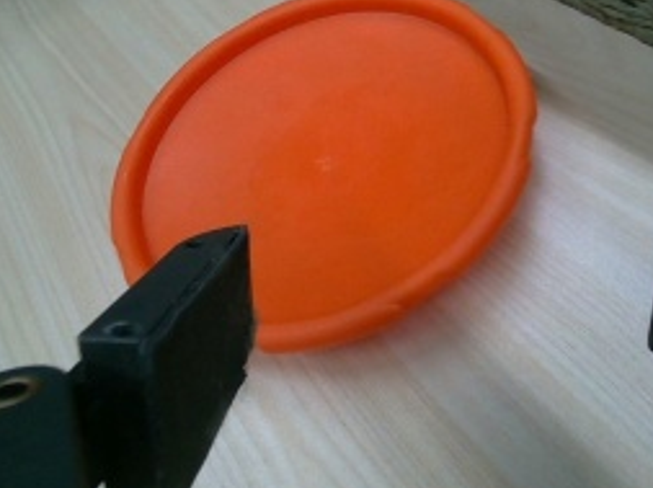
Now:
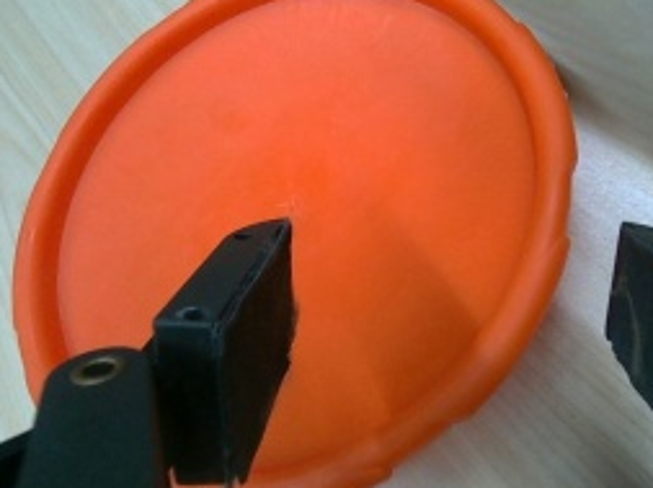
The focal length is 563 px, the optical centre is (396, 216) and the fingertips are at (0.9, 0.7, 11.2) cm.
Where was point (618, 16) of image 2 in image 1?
[569, 36]
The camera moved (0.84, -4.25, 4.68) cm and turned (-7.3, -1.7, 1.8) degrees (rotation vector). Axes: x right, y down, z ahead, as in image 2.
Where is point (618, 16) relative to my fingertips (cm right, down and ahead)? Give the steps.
Same point in image 1: (569, 36)
Lens distortion: small
Corrected for the turn = (569, 36) rotated by (7.3, 1.7, -1.8) degrees = (590, -55)
Disparity in y = -55 − 16 = -71 px
Pixels from centre = -55 − 216 = -271 px
Depth = (focal length × move down − pixels from centre × move ahead) / disparity = (563 × (-4.25) − (-271) × 4.68) / (-71) = (-2392.75 − (-1268.28)) / (-71) = -1124.47 / (-71) = 15.8 cm
Right of the camera = (x − centre x) × depth / focal length = (618 − 396) × 15.8 / 563 = 6.2 cm
Down from the camera = (y − centre y) × depth / focal length = (16 − 216) × 15.8 / 563 = -5.6 cm
From the fingertips = (right, down, depth) − fingertips = (6.2, -5.6, 15.8) − (0.9, 0.7, 11.2) = (5.3, -6.3, 4.6) cm
Is that point where the fingertips would close? no
